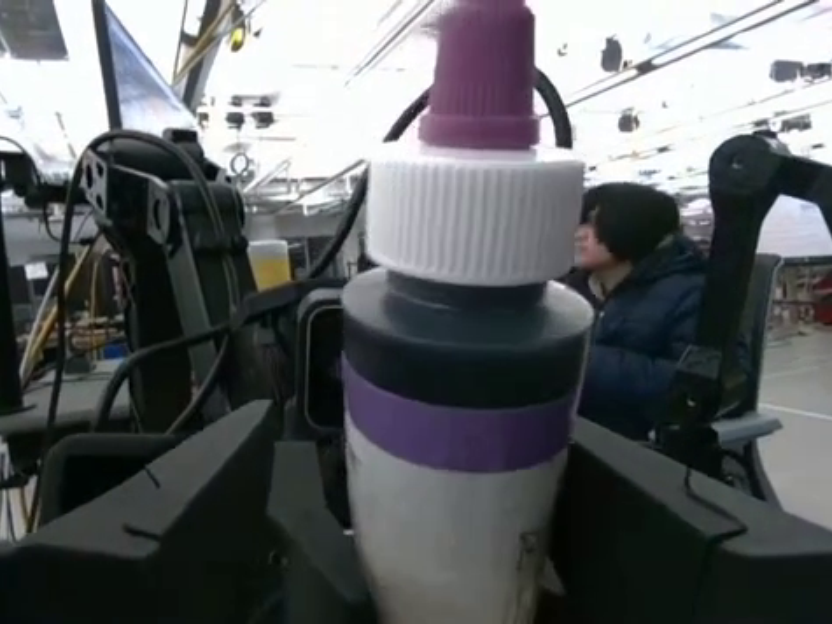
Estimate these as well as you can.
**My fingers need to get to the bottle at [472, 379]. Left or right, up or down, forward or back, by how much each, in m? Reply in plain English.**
I'd say 0.005 m to the right, 0.026 m up and 0.035 m back.

